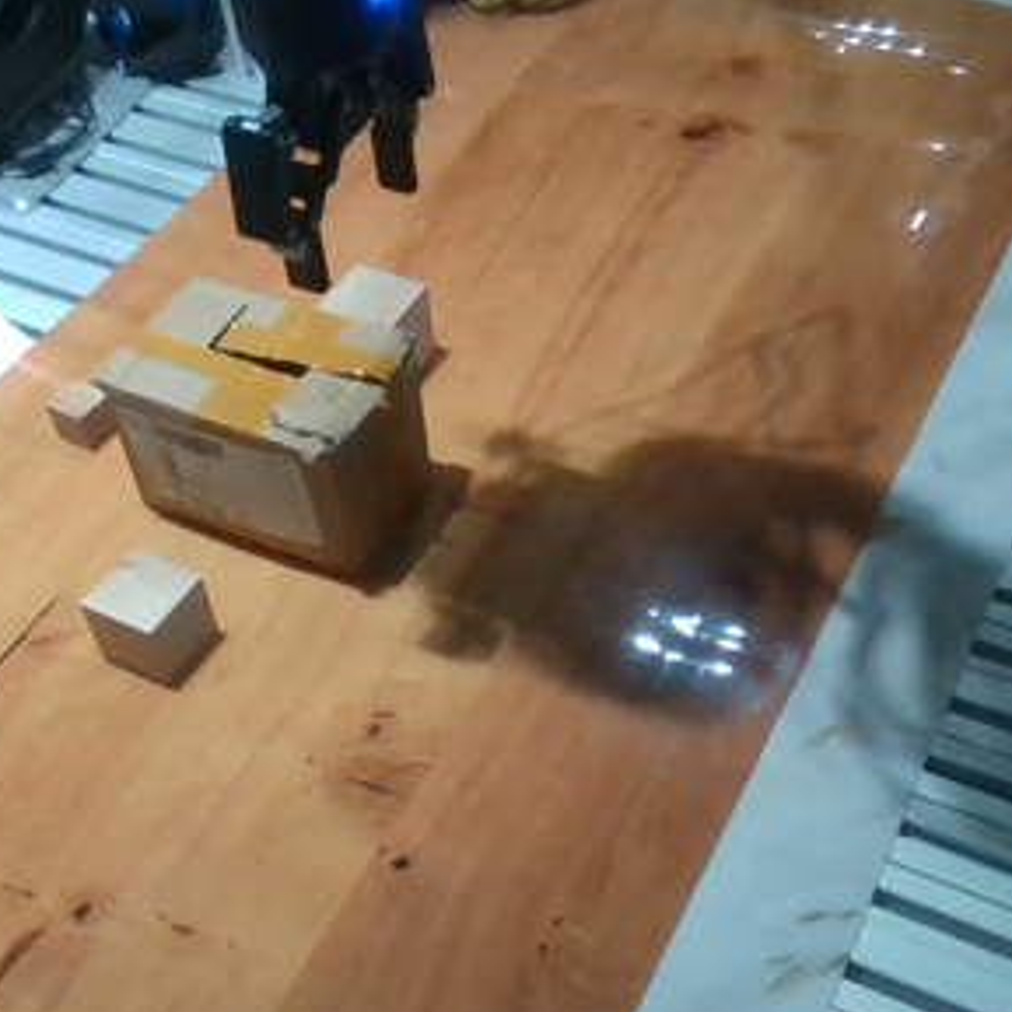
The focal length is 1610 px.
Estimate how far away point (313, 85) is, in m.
0.740
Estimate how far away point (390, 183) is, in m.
0.863
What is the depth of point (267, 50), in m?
0.724
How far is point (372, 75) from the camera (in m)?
0.769
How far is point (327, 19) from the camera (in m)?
0.708
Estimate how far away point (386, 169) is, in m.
0.856
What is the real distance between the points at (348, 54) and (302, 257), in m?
0.105
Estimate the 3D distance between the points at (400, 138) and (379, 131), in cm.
1.3
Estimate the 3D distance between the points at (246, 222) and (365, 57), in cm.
9.5
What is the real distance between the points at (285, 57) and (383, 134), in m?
0.122
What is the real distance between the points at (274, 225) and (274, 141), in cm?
4.2
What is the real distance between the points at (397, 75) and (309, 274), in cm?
12.5
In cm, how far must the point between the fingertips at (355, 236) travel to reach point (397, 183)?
4.4
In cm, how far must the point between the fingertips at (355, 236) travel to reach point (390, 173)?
4.5
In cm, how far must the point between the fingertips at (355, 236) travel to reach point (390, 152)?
5.0
